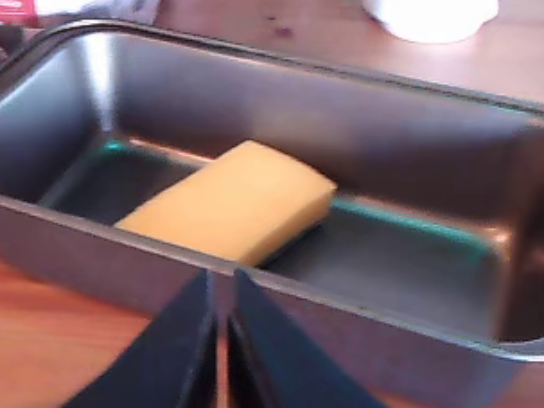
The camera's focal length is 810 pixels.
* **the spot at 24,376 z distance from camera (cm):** 32.2
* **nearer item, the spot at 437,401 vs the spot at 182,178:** spot at 437,401
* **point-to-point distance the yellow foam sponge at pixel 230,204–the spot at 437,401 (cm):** 11.9
